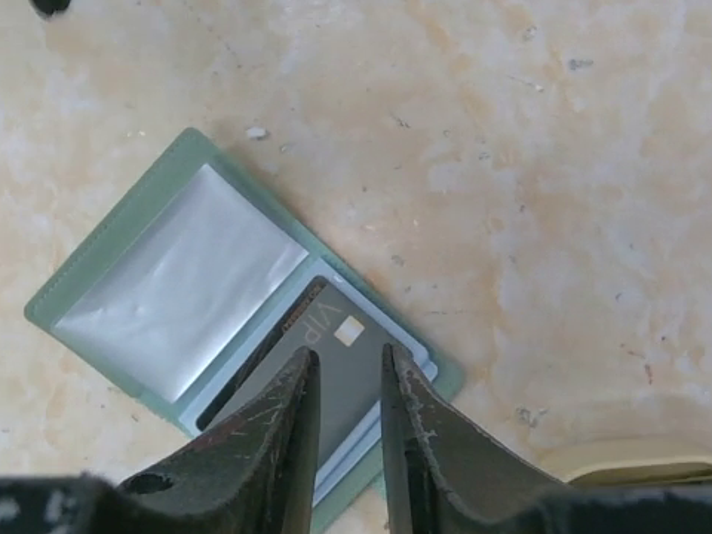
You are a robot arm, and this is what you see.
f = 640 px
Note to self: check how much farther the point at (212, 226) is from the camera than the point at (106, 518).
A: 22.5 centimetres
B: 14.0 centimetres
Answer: A: 22.5 centimetres
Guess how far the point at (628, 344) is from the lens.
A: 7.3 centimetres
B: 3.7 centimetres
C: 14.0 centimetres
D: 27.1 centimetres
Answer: D: 27.1 centimetres
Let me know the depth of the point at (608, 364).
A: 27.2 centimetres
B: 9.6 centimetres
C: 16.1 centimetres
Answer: A: 27.2 centimetres
